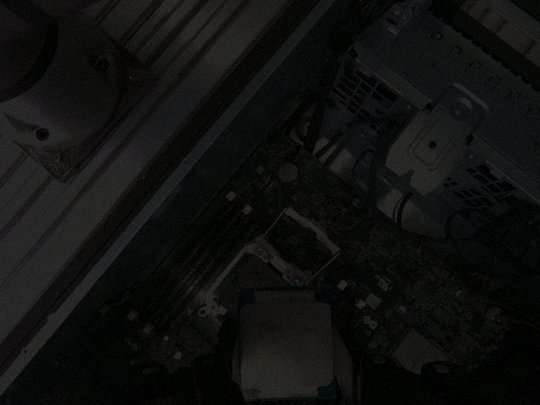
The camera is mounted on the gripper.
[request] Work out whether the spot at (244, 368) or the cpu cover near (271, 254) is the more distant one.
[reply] It would be the cpu cover near (271, 254).
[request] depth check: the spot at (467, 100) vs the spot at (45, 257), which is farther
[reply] The spot at (45, 257), by depth.
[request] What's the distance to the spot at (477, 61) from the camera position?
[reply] Looks like 0.259 m.
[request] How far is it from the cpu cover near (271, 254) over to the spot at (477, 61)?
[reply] They're about 0.235 m apart.
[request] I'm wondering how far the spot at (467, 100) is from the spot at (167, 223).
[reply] Approximately 0.254 m.
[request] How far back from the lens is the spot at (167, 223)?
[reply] The depth is 0.266 m.
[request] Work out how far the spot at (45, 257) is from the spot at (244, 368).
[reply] The distance is about 0.314 m.
